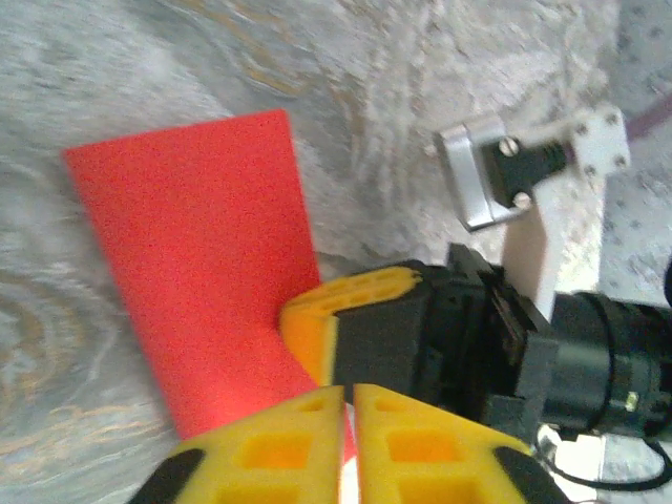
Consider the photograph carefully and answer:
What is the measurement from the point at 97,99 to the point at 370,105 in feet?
0.411

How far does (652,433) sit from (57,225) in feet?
0.745

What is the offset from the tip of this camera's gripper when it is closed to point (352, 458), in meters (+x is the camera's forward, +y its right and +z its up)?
(0.149, 0.005, -0.087)

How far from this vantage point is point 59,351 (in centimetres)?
13.5

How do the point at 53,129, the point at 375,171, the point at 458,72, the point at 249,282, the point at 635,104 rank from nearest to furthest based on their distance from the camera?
the point at 53,129, the point at 249,282, the point at 375,171, the point at 458,72, the point at 635,104

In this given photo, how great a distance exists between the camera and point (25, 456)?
0.133 metres

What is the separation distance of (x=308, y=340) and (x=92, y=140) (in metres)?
0.106

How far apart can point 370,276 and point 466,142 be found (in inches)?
3.00

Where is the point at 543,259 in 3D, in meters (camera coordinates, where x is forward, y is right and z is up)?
(0.146, 0.072, -0.003)

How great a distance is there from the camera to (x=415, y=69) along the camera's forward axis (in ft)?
0.752

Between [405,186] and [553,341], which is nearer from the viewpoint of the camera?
[553,341]

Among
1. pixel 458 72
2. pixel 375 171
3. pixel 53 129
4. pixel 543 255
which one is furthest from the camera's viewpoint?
pixel 458 72

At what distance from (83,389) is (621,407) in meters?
0.195

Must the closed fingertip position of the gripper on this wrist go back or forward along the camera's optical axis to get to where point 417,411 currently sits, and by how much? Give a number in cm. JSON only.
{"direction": "back", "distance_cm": 1.8}

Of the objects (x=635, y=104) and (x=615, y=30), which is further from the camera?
(x=635, y=104)

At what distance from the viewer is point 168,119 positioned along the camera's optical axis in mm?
147

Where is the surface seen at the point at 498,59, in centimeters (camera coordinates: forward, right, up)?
(28.4, 10.9, 13.4)

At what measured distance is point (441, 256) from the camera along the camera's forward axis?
27.3cm

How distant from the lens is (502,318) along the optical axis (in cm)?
14.8

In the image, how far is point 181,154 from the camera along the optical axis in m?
0.147

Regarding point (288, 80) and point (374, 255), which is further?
point (374, 255)

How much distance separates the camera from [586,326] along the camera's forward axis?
0.159 metres

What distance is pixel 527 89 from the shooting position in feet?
1.041

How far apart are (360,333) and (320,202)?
70mm

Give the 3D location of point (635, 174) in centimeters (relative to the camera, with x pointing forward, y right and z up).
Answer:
(52.8, 38.2, 10.1)

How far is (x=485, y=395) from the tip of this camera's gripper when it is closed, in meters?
0.064

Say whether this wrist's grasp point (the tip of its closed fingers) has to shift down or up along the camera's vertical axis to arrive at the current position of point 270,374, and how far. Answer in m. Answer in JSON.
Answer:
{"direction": "down", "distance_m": 0.021}
